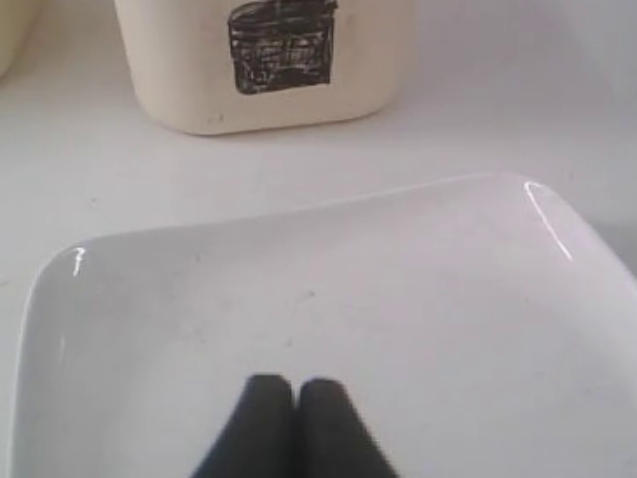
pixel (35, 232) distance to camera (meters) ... 0.43
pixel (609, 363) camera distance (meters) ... 0.35
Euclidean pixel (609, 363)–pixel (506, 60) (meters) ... 0.27
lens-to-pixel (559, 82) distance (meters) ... 0.53
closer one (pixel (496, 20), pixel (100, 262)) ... pixel (100, 262)
